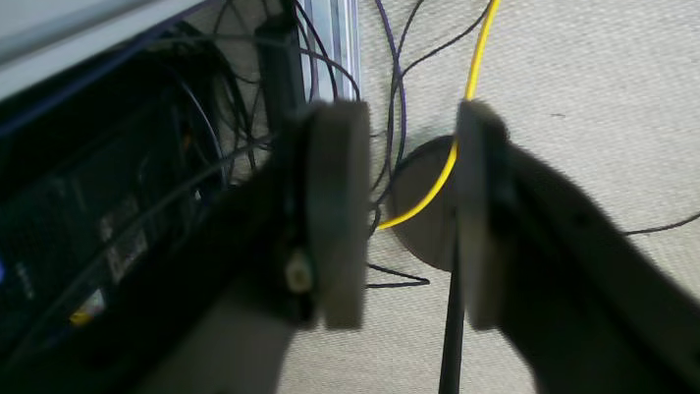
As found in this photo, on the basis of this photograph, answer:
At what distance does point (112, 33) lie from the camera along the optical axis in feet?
0.803

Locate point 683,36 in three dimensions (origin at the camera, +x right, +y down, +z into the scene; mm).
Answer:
(379, -182, 563)

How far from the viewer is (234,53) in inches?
28.04

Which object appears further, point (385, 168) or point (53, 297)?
point (385, 168)

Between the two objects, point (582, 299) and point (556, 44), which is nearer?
point (582, 299)

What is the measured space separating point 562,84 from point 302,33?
317 mm

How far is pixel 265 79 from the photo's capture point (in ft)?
2.198

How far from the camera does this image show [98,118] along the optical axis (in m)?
0.566

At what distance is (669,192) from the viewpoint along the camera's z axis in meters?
0.669

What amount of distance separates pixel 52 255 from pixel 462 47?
47.5 cm

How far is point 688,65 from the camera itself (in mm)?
578

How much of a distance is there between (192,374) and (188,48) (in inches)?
28.00

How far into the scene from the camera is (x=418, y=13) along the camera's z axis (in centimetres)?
62.8

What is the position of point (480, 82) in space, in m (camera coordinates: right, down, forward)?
(0.165, -0.144, 0.655)

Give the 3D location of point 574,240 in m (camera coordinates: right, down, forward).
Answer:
(0.032, 0.006, 0.074)

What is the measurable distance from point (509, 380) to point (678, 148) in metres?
0.490

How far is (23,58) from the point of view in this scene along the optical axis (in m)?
0.202

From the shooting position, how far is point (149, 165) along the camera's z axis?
61.5 centimetres

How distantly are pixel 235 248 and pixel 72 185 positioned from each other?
48.7cm

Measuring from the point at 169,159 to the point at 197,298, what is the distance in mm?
607

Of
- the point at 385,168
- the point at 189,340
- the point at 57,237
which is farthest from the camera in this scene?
the point at 385,168

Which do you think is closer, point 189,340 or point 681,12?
point 189,340

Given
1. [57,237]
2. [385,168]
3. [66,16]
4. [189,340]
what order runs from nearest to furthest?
[189,340], [66,16], [57,237], [385,168]
